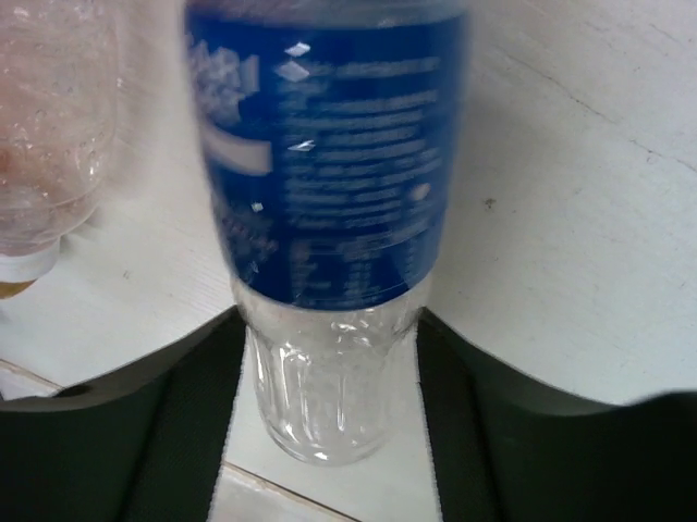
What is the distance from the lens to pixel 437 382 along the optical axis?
4.28 inches

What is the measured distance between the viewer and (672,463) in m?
0.035

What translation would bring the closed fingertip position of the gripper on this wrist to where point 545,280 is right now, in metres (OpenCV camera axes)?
(0.083, -0.012, 0.016)

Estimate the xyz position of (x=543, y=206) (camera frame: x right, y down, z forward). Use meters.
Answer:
(0.067, -0.021, 0.146)

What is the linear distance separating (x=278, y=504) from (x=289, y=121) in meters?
0.424

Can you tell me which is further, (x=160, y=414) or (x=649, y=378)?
(x=649, y=378)

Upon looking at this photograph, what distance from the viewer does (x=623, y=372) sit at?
0.188 m

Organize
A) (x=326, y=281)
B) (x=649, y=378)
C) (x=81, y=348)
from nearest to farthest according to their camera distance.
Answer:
(x=326, y=281), (x=649, y=378), (x=81, y=348)

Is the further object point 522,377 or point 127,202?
point 127,202

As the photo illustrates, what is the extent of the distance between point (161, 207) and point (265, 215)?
0.378ft

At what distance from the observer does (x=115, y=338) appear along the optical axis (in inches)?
11.15

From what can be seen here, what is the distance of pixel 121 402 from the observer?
0.225 feet

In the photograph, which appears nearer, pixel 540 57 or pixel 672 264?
pixel 540 57

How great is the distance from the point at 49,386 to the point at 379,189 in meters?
0.397

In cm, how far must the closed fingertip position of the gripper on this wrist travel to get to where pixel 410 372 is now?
9.6

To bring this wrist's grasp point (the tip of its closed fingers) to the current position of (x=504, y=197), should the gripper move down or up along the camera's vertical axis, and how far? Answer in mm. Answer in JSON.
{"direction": "up", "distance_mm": 41}

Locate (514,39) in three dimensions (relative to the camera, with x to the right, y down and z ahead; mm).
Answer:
(46, -63, 116)

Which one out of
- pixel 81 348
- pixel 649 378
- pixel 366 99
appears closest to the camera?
pixel 366 99

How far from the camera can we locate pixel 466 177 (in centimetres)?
14.6

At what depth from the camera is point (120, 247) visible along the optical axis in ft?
0.712

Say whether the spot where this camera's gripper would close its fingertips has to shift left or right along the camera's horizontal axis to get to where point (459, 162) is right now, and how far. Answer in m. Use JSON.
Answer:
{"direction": "right", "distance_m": 0.043}

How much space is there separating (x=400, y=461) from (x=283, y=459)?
0.340 ft

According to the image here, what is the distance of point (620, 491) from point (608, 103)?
0.115 meters

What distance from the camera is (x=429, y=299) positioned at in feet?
0.616

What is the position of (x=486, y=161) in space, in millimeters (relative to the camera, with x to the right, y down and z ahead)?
(45, -35, 141)

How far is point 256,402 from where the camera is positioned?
29.3cm

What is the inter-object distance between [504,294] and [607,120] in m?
0.076
